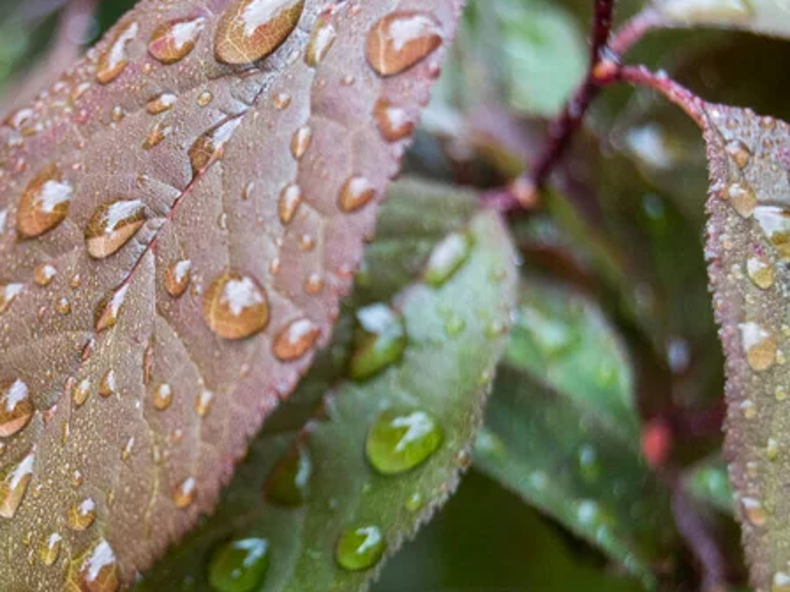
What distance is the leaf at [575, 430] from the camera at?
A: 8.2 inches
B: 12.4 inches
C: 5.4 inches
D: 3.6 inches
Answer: D
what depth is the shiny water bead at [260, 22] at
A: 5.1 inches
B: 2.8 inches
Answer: B
